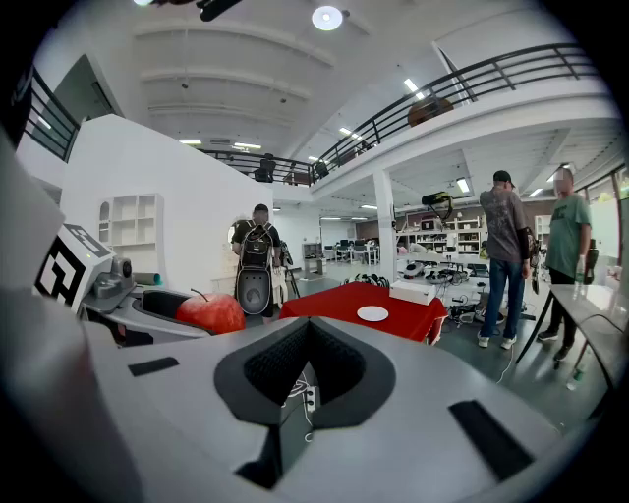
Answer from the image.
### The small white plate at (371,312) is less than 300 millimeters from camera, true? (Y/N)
N

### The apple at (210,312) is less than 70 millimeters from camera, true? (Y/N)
N

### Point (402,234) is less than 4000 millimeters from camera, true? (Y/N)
Y

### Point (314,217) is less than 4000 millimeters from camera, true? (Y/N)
N

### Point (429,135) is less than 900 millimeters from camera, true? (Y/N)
N

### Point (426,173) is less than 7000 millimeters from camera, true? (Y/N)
Y

